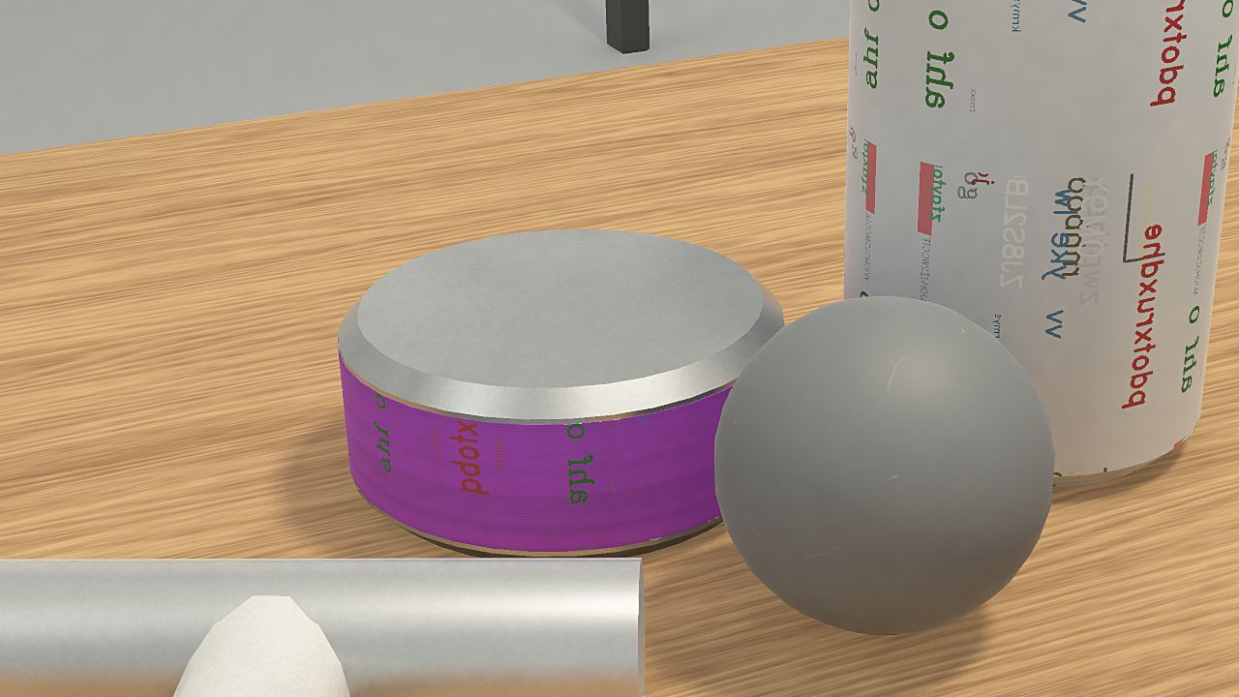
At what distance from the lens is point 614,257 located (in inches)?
14.58

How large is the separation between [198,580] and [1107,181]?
166 mm

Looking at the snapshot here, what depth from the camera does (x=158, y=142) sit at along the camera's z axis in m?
0.564

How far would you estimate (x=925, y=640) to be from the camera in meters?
0.305

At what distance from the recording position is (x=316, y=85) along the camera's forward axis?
2.788m

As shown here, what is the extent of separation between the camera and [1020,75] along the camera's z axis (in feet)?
1.024

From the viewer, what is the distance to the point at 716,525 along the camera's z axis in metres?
0.339

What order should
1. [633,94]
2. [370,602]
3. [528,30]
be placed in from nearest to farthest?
1. [370,602]
2. [633,94]
3. [528,30]

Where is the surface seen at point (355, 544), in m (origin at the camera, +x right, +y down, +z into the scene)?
(-0.048, 0.036, 0.339)

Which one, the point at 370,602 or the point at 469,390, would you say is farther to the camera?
the point at 469,390

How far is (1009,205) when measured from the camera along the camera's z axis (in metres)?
0.322

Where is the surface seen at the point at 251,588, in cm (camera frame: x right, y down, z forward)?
(-5.5, 3.6, 27.6)

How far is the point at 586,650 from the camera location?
0.269 meters

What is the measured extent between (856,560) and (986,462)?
0.025m

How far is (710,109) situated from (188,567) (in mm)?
330

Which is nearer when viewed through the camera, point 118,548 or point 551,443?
point 551,443
